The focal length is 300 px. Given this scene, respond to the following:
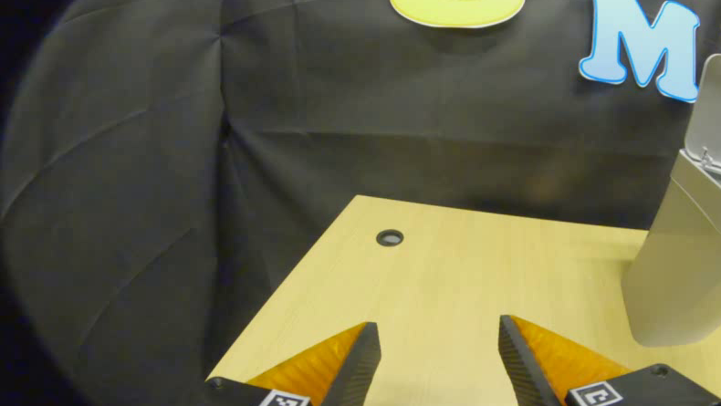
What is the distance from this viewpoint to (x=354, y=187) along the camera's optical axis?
2.322ft

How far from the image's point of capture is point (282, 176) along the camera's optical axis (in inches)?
31.44

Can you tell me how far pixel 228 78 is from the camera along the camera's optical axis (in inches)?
27.63

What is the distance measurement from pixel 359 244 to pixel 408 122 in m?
0.285

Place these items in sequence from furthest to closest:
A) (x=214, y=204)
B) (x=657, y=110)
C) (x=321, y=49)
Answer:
(x=214, y=204) > (x=321, y=49) > (x=657, y=110)

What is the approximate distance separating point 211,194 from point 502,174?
2.515ft

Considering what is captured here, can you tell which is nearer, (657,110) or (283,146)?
(657,110)

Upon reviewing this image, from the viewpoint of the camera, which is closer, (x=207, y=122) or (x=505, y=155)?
(x=505, y=155)

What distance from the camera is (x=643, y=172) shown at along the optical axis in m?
0.374

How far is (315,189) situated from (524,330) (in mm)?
699

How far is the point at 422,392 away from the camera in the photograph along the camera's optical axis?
10.58 inches

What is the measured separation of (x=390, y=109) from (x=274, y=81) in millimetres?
315

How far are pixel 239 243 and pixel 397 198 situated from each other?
568 millimetres

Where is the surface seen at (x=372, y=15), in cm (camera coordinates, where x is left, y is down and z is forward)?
(0.0, -41.1, 46.5)

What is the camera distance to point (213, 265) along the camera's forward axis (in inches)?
32.10

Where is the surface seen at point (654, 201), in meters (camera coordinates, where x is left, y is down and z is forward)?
(-0.612, -0.001, 0.383)

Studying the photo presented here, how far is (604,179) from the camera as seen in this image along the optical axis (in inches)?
16.82

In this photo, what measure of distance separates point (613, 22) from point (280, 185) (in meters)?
0.915

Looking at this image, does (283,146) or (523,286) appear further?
(283,146)

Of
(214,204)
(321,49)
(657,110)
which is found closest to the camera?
(657,110)

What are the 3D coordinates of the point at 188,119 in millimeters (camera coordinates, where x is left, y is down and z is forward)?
(481, -242, 667)

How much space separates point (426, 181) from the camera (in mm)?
614

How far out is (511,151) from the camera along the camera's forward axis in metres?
0.498
